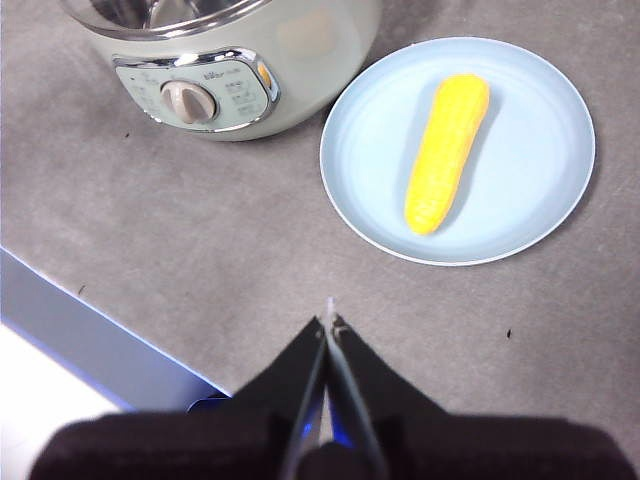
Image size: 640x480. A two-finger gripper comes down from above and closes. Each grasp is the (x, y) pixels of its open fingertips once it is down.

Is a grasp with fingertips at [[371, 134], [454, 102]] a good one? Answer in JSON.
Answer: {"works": false, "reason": "finger_hits_object"}

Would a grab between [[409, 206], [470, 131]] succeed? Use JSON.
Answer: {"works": false, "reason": "too_narrow"}

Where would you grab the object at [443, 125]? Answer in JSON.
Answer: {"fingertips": [[407, 155], [479, 173]]}

